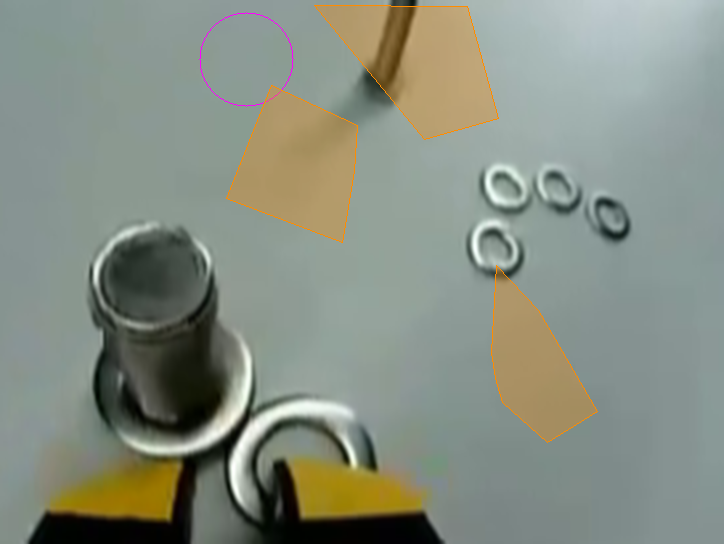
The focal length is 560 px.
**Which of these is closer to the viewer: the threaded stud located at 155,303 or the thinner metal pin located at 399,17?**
the threaded stud

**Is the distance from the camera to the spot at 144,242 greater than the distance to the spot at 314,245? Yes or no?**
no

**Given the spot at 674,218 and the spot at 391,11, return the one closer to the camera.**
the spot at 391,11

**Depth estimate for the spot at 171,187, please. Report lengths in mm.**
~160 mm

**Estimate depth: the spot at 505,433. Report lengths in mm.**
~147 mm

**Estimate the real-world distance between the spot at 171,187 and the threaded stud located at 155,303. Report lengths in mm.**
~96 mm

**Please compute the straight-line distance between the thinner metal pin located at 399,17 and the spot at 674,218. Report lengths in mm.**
~137 mm

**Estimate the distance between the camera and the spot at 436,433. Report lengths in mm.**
~143 mm

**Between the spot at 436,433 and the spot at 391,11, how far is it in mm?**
~129 mm

